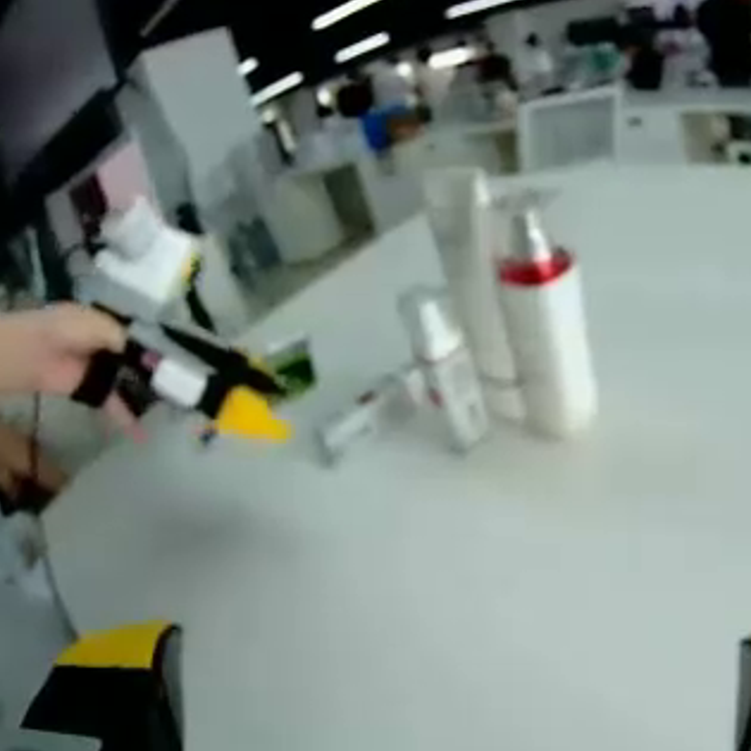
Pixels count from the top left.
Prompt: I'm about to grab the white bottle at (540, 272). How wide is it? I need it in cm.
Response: About 4.9 centimeters.

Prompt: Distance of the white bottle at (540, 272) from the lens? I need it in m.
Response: The white bottle at (540, 272) sits about 0.278 meters away.

